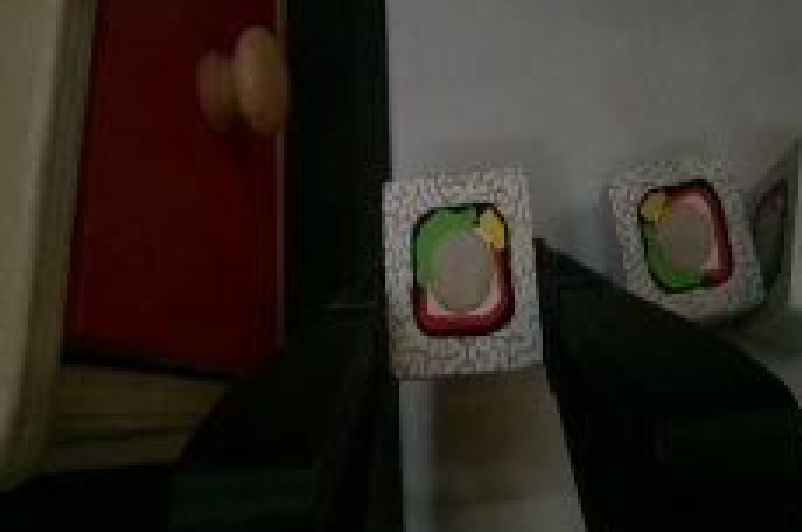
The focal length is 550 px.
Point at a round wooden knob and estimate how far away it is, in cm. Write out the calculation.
Position in the image: (250, 89)
Edge pixels: (197, 82), (288, 82)
Span in the image = 288 − 197 = 91 px
Actual span ≈ 2.3 cm
Depth = focal length × actual span / span in the image = 550 × 2.3 / 91 = 13.9 cm
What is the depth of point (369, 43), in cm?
21.1
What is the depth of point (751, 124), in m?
0.185
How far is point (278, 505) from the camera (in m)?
0.070
